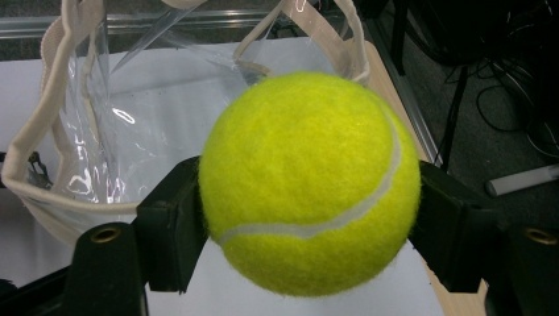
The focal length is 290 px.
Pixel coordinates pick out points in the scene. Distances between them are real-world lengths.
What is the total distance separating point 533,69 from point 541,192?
0.694 m

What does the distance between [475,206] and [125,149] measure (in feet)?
1.196

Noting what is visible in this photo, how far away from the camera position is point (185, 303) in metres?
0.302

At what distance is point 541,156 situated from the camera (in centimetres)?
135.5

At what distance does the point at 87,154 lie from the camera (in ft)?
1.093

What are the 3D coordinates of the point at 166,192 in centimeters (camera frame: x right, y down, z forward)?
(-2.9, 0.9, 7.3)

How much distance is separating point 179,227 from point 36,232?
33.0cm

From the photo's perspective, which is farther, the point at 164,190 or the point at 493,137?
the point at 493,137

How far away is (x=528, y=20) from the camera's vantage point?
136.6cm

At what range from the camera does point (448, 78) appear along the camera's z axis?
141.9 cm

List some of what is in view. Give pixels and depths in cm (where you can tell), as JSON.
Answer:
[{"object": "yellow-green tennis ball", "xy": [310, 181], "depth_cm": 6.4}, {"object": "clear plastic bag", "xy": [99, 132]}]

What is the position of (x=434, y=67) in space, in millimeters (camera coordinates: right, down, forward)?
(778, -450, 1426)

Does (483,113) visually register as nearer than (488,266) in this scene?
No

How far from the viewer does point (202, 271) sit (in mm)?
316

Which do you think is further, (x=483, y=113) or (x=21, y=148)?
(x=483, y=113)

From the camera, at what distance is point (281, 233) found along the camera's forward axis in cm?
6.5

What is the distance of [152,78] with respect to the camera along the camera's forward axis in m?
0.380

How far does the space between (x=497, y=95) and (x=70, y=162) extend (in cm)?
180.1
